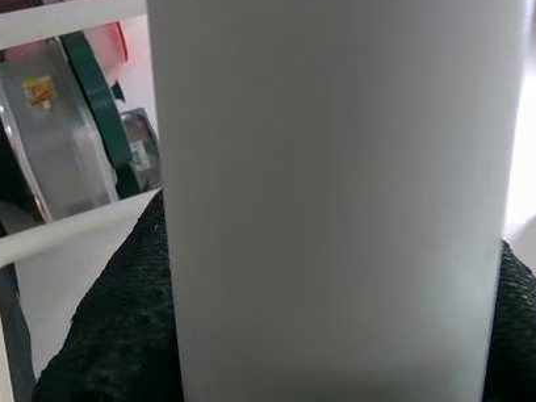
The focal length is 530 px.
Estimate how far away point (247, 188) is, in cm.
6.0
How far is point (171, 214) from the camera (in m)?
0.061
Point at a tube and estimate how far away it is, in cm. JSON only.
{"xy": [339, 86], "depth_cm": 5.7}
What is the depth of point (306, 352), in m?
0.056
